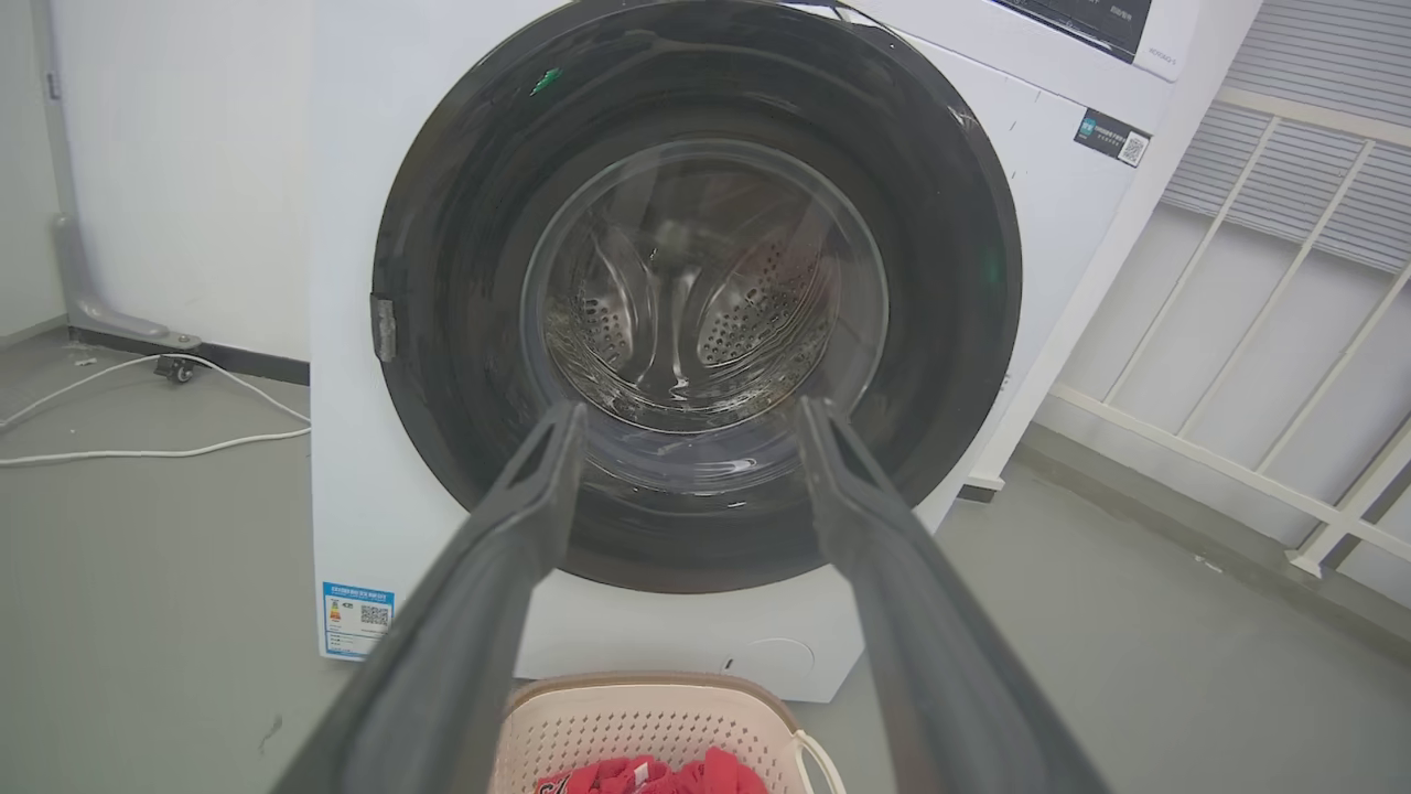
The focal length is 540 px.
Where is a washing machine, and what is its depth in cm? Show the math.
Pixel: (688, 211)
Opposite edges: (312, 350), (1037, 350)
Span in pixels = 1037 - 312 = 725 px
Physical span ≈ 61.6 cm
Depth = focal length · physical span / span in pixels = 540 · 61.6 / 725 = 45.9 cm
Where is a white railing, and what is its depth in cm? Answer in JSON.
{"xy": [1285, 114], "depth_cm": 132.2}
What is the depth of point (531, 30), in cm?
32.4
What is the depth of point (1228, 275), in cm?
149.6
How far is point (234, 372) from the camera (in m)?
1.015
